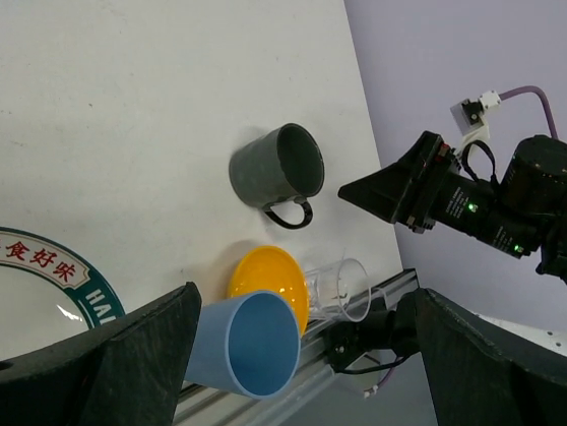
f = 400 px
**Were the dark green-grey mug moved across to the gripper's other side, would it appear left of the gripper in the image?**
No

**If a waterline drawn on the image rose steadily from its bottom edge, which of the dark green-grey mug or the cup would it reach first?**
The cup

